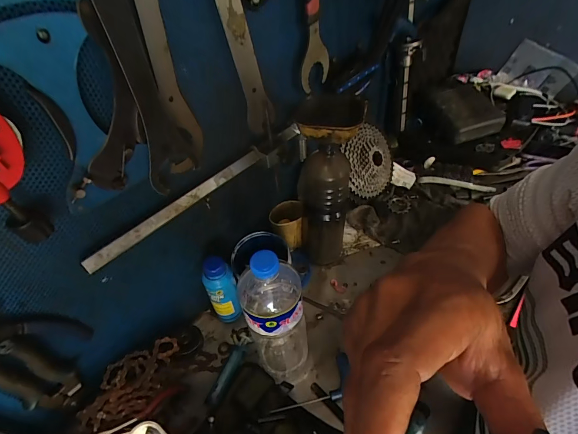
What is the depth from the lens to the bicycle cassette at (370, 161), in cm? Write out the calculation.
Opposite edges: (363, 122), (378, 195)
Real size across the line of sight ~ 16.8 cm
Size in the image = sqrt((378 - 363)**2 + (195 - 122)**2) = 75 px
Focal length ~ 340 px
Depth = focal length * real size / size in the image = 340 * 16.8 / 75 = 76.2 cm
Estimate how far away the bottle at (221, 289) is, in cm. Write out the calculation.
Opposite edges: (208, 257), (235, 321)
Real size across the line of sight ~ 11.5 cm
Size in the image = sqrt((235 - 208)**2 + (321 - 257)**2) = 69 px
Depth = focal length * real size / size in the image = 340 * 11.5 / 69 = 56.7 cm
